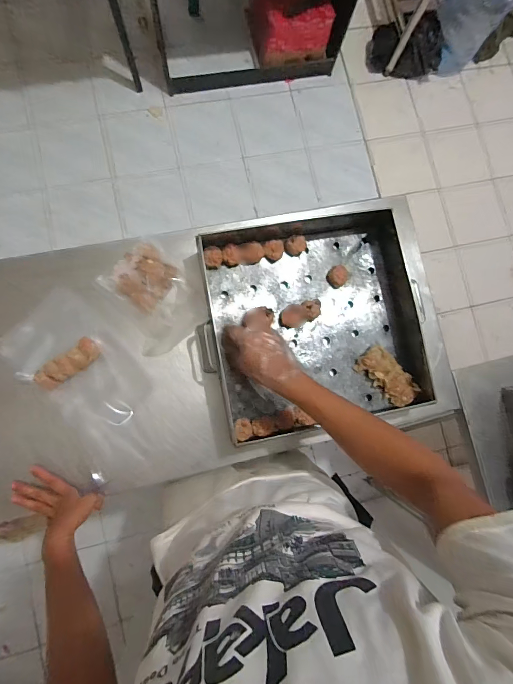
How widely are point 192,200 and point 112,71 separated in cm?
71.1

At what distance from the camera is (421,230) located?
1650 mm

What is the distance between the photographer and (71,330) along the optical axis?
28.21 inches

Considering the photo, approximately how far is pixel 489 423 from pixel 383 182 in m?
1.703

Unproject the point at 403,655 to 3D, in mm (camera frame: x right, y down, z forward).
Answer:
(95, 203, 227)

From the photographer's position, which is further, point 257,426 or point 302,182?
point 302,182

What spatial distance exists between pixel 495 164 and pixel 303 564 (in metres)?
2.102

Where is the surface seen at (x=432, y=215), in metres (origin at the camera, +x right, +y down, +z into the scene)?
(0.815, -0.585, 1.622)

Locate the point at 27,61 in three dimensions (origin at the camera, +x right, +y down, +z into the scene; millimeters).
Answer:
(-1219, -1494, 1866)

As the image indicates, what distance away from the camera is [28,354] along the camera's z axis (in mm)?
702

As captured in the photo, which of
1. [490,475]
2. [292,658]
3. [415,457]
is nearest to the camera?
[292,658]

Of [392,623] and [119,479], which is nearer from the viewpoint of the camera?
[392,623]

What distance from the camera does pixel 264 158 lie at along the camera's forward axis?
162.8 cm

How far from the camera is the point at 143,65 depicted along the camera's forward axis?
159.7 cm

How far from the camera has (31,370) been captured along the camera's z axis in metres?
0.699

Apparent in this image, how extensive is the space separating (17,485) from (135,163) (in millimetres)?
1439

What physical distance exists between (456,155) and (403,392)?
5.648 feet

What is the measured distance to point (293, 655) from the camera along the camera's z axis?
24.6 cm

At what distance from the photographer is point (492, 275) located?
1586mm

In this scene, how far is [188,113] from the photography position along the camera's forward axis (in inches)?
63.46

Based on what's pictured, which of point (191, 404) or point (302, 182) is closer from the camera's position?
point (191, 404)

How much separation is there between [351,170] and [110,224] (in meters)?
1.109

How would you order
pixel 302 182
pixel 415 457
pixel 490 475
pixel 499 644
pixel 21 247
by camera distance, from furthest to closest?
pixel 302 182
pixel 21 247
pixel 490 475
pixel 415 457
pixel 499 644
